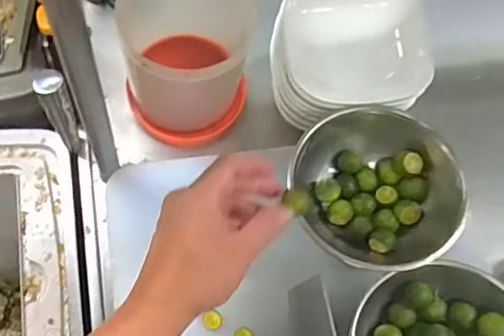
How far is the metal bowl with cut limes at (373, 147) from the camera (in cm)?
57.1
